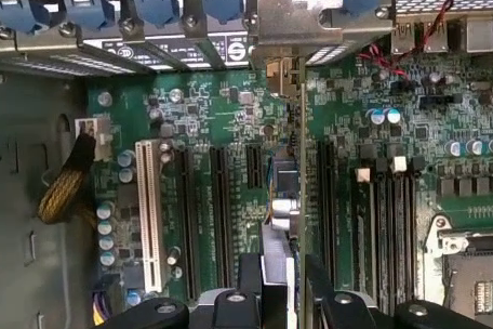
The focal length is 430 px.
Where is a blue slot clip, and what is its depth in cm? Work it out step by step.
Pixel: (152, 10)
Opposite edges: (136, 9), (180, 9)
Size in the image = 180 − 136 = 44 px
True size ≈ 1.3 cm
Depth = focal length × true size ÷ size in the image = 430 × 1.3 ÷ 44 = 12.7 cm
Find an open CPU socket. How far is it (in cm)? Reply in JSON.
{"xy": [482, 272], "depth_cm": 25.0}
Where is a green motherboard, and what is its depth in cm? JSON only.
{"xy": [205, 108], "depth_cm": 24.8}
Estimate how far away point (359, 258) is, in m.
0.251
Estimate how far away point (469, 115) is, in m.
0.247
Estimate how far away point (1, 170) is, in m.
0.174
